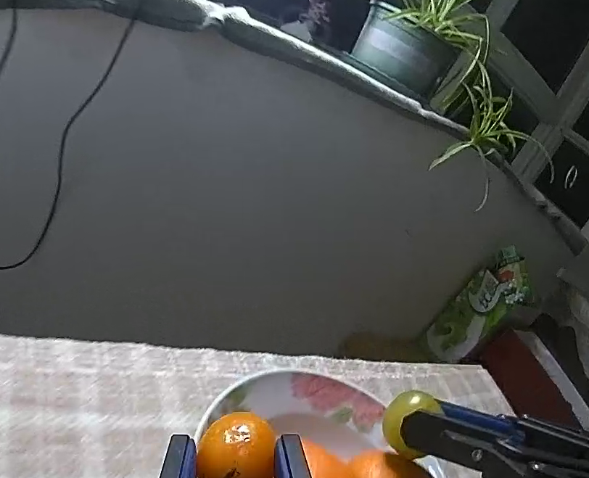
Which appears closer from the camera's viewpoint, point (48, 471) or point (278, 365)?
point (48, 471)

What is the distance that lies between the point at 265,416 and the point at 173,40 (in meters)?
0.37

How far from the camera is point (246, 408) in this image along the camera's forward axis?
229mm

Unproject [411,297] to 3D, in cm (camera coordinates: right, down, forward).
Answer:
(24.0, 11.1, 88.8)

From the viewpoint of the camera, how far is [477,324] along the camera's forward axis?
2.939 ft

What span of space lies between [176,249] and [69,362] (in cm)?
36.0

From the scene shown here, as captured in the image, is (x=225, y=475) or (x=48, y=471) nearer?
(x=225, y=475)

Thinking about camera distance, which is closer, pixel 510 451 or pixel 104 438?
pixel 510 451

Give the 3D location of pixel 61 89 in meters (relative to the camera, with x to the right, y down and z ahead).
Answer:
(-0.220, -0.159, 0.383)

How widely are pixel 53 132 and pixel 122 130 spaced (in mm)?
75

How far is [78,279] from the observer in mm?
539

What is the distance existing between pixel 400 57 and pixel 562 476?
0.60 metres

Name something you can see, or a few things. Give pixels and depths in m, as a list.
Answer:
- small orange tomato [237, 458]: 0.102 m
- white flowered plate [320, 390]: 0.270 m
- potted plant [411, 40]: 0.591 m

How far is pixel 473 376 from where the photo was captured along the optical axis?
0.47 meters

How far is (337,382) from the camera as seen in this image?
27.7 centimetres

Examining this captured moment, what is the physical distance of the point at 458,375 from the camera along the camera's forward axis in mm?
449

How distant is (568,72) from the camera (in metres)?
1.74

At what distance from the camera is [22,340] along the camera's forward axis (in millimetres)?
219
